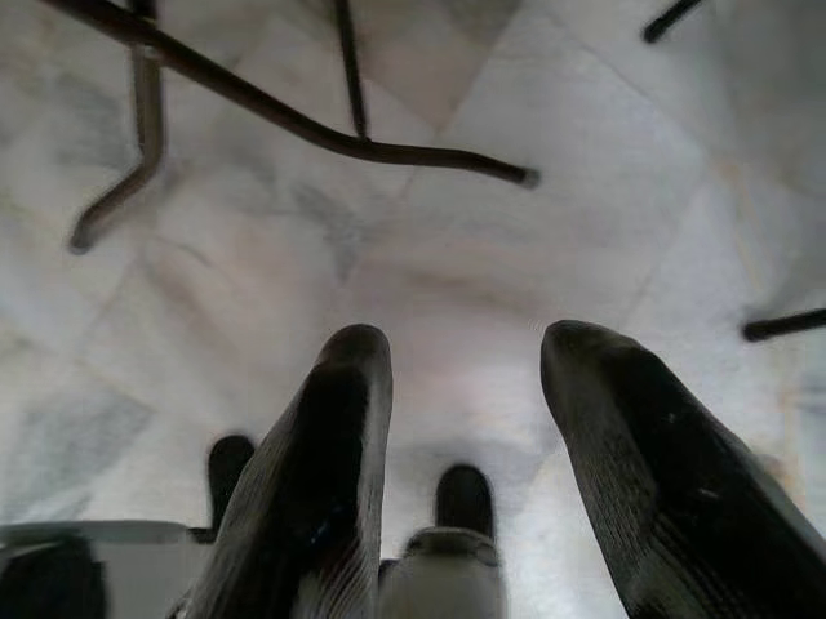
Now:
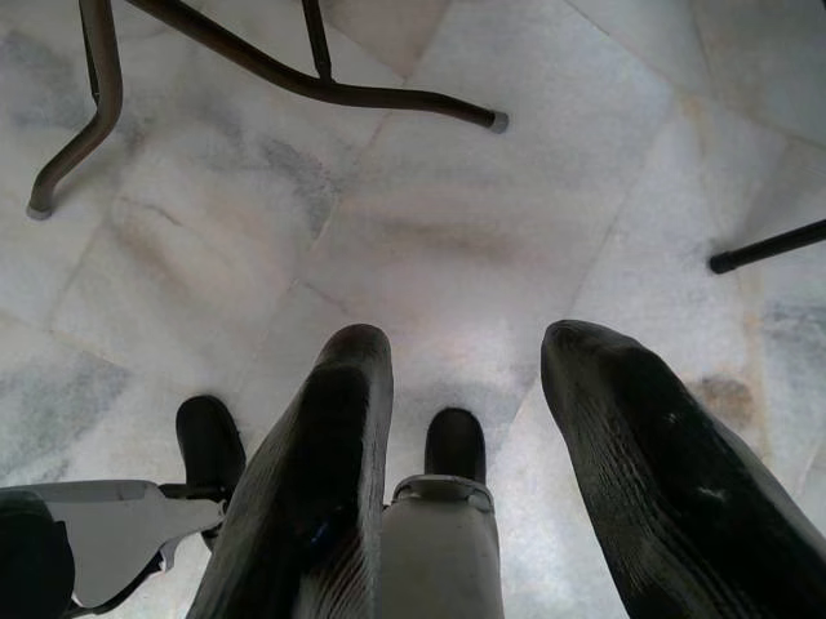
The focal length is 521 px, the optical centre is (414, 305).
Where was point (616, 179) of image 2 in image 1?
[647, 241]
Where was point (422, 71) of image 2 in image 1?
[455, 126]
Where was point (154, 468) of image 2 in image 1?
[174, 509]
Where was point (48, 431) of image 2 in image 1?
[69, 464]
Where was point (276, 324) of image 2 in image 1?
[299, 369]
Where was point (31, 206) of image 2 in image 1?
[71, 242]
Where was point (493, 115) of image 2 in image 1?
[524, 172]
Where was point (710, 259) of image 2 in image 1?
[744, 327]
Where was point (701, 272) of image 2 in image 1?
[735, 340]
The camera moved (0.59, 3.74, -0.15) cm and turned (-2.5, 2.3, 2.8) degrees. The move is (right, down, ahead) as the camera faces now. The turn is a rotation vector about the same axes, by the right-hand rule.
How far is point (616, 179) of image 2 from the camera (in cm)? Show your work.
Same point in image 1: (647, 241)
Lens distortion: small
With the camera's turn undone = (647, 241) rotated by (2.5, -2.3, -2.8) degrees = (620, 208)
Disparity in y = 208 − 179 = 29 px
Pixels from centre = 208 − 305 = -97 px
Depth = (focal length × move down − pixels from centre × move ahead) ÷ disparity = (521 × 3.74 − (-97) × (-0.15)) ÷ 29 = (1948.54 − 14.55) ÷ 29 = 1933.99 ÷ 29 = 66.7 cm
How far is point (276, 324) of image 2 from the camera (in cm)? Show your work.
Same point in image 1: (299, 369)
Lens distortion: small
With the camera's turn undone = (299, 369) rotated by (2.5, -2.3, -2.8) degrees = (280, 353)
Disparity in y = 353 − 324 = 29 px
Pixels from centre = 353 − 305 = 48 px
Depth = (focal length × move down − pixels from centre × move ahead) ÷ disparity = (521 × 3.74 − 48 × (-0.15)) ÷ 29 = (1948.54 − (-7.2)) ÷ 29 = 1955.74 ÷ 29 = 67.4 cm
